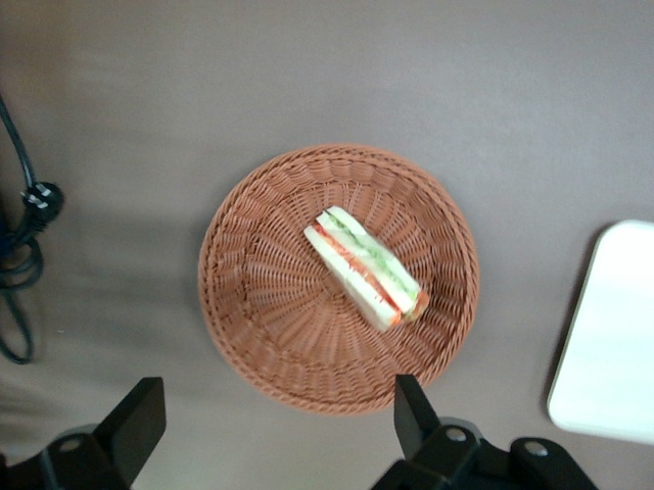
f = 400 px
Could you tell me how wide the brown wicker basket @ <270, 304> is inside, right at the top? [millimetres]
277
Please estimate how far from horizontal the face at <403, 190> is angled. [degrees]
62
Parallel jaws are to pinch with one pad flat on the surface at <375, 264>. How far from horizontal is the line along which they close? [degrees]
39
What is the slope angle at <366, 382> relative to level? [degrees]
58
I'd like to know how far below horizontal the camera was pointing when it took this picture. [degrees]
79
